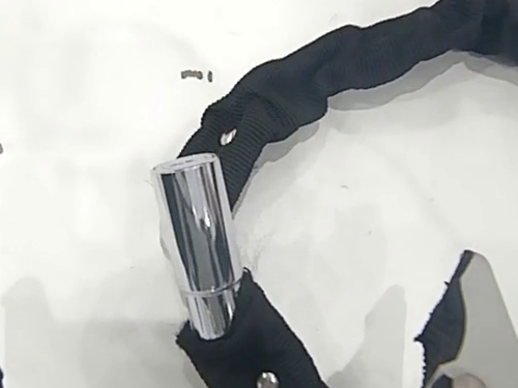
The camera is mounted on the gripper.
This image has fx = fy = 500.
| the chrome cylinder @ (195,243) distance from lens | 127 mm |
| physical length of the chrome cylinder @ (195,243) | 50 mm |
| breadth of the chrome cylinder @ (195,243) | 19 mm |
